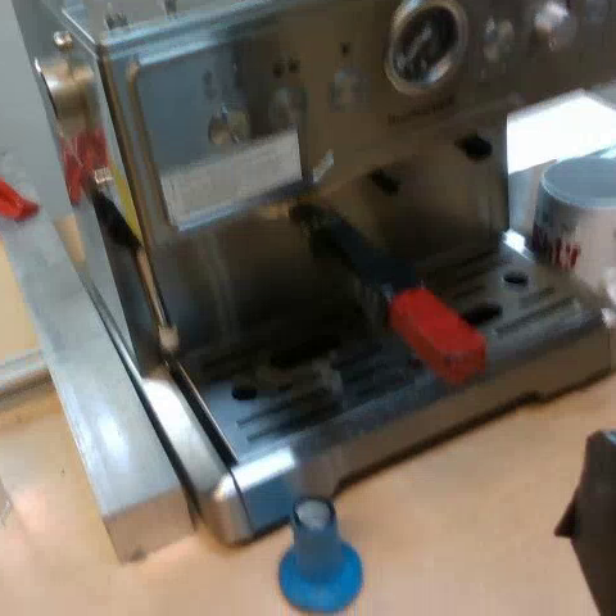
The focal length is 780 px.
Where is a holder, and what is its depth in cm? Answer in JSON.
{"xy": [367, 262], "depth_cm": 38.7}
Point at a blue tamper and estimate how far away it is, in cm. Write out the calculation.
Pixel: (318, 570)
Edges: (285, 553), (359, 559)
Apparent span = √((359 − 285)² + (559 − 553)²) = 74 px
True span ≈ 4.4 cm
Depth = focal length × true span ÷ apparent span = 780 × 4.4 ÷ 74 = 46.4 cm
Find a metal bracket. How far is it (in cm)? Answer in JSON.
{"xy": [77, 385], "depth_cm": 56.1}
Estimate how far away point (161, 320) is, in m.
0.53
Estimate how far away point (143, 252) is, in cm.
48.6
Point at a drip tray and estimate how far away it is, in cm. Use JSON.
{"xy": [424, 419], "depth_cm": 50.4}
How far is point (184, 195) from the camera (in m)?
0.36
